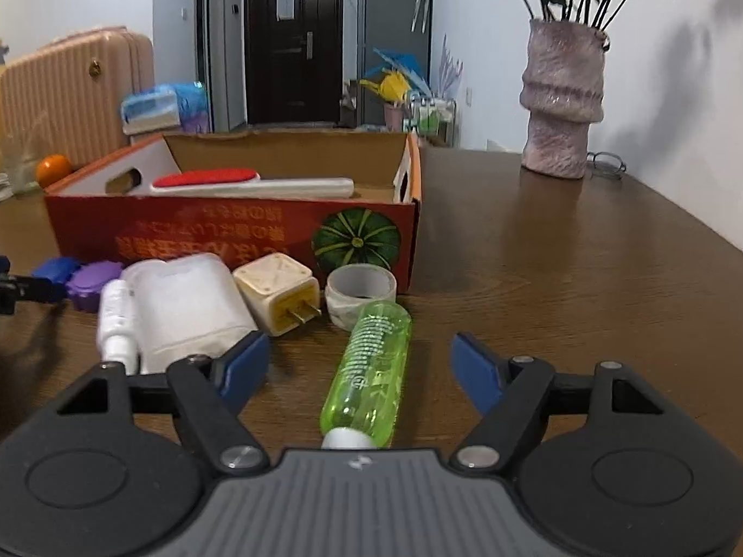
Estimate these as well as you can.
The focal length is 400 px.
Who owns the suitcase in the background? I can't tell who owns it from a photo.
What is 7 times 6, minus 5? 37
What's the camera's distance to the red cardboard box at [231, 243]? Roughly 28.6 cm.
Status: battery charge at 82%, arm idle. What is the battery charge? 82%
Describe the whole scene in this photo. A gripper with blue pads on its jaws faces a dark wooden table holding a green bottle, a yellowish plug adapter, a white ring and a few white plastic items. Behind them is an open red cardboard box with a red and white object in it. Farther back are a pinkish suitcase, a textured vase with dark stems and a dark door.
